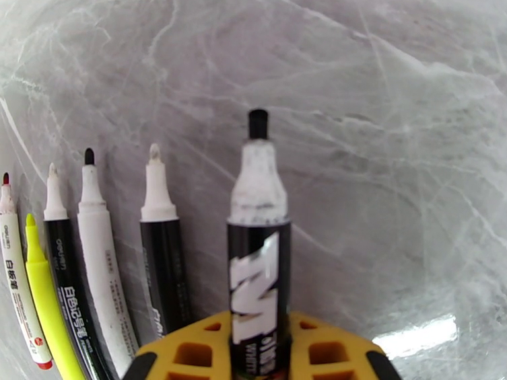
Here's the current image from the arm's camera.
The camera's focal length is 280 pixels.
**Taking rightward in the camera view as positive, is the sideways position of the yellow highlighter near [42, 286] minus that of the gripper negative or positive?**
negative

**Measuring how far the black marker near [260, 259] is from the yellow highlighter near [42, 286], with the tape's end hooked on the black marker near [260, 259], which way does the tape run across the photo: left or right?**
left

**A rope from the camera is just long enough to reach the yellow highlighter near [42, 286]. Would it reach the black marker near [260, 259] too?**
yes

